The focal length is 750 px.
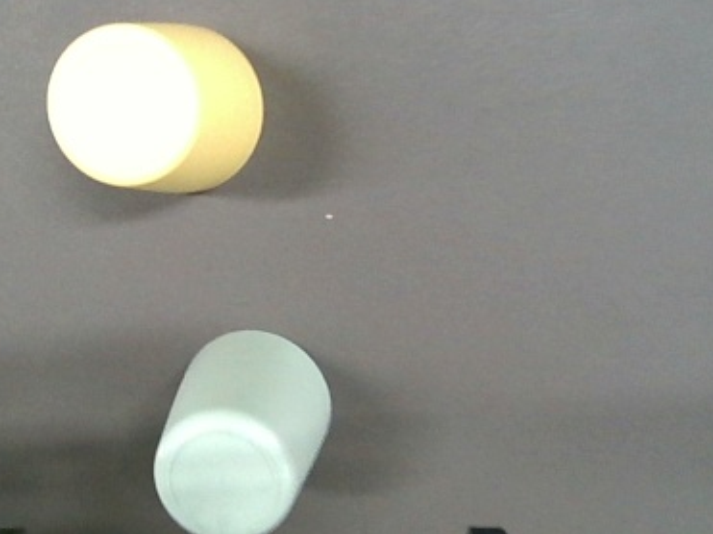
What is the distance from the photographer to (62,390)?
1.199ft

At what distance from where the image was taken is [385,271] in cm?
35.6

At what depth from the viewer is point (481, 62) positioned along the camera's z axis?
13.32 inches

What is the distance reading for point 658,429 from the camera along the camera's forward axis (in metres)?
0.370

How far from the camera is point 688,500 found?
0.377 meters

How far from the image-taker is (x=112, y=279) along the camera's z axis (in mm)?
355

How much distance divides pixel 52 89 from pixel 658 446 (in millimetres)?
316

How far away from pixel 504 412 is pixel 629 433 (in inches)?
2.39

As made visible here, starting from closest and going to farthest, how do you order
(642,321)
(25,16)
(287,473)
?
(287,473) < (25,16) < (642,321)

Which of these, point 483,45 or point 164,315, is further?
point 164,315

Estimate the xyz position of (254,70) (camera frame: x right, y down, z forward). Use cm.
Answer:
(-4.7, -8.9, 33.8)

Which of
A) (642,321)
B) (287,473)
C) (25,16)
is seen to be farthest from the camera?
(642,321)

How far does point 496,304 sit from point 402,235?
5.5 centimetres

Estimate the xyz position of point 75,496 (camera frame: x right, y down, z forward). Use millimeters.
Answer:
(-148, 122, 376)

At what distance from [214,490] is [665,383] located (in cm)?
22.0

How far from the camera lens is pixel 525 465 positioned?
374 mm

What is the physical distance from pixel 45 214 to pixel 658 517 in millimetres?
337

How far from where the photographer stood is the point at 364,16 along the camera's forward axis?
1.096 ft

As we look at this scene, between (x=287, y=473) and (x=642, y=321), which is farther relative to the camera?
(x=642, y=321)

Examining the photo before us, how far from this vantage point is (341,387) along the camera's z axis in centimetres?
36.6

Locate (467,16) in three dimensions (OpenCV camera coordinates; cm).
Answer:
(4.8, -10.9, 33.5)

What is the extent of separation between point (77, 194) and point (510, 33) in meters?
0.212

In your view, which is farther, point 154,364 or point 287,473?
point 154,364
